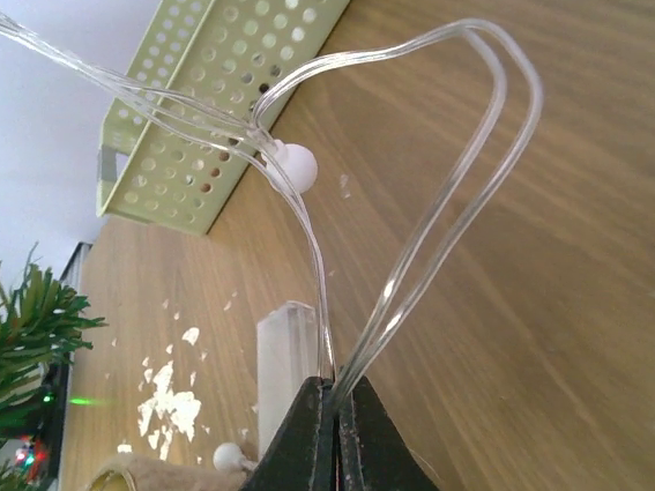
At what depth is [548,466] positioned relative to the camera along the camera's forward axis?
13.4 cm

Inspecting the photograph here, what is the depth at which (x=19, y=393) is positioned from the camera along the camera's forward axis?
0.500 ft

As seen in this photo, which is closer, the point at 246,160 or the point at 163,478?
the point at 163,478

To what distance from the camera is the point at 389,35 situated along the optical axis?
27.2cm

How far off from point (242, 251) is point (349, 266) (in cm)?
11.9

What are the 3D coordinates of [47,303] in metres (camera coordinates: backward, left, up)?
(-0.151, 0.093, -0.019)

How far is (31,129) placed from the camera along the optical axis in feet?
2.140

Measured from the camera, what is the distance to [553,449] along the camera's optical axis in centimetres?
13.4

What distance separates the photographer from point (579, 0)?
0.179m

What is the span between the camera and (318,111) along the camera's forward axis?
30.9 cm

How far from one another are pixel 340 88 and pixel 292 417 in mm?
260

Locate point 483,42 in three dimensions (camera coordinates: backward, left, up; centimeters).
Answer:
(-21.0, -7.3, 9.6)

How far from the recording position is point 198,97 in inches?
12.35

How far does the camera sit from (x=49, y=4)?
0.574 metres

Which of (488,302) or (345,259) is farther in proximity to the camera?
(345,259)

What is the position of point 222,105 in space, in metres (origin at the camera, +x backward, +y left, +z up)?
(-0.325, 0.075, 0.100)

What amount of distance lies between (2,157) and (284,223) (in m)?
0.591

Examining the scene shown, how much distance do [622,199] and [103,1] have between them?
2.190ft

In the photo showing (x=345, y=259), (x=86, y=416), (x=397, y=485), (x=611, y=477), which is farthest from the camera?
(x=86, y=416)

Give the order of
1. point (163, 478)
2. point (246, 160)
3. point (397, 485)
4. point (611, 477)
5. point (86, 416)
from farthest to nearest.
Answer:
point (86, 416)
point (246, 160)
point (163, 478)
point (611, 477)
point (397, 485)

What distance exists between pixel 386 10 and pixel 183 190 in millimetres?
193

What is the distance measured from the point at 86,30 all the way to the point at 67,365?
0.446 meters
